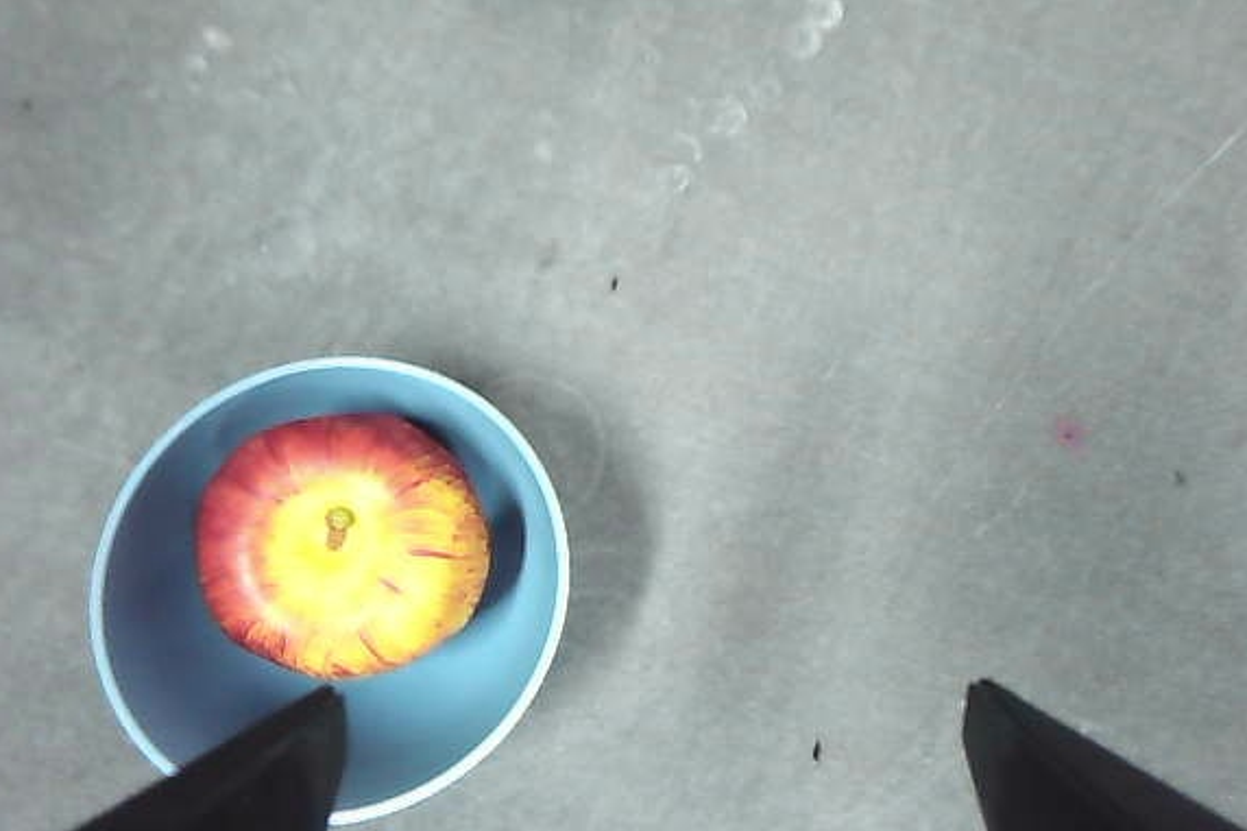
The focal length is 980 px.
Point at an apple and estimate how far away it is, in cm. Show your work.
Pixel: (341, 524)
Edges: (323, 416), (360, 675)
Size in pixels = sqrt((360 - 323)**2 + (675 - 416)**2) = 262 px
Real size ~ 6.6 cm
Depth = focal length * real size / size in pixels = 980 * 6.6 / 262 = 24.7 cm
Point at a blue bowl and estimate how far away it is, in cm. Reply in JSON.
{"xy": [186, 688], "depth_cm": 26.2}
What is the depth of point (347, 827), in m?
0.290
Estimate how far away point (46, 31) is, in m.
0.350
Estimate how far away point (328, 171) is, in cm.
34.1
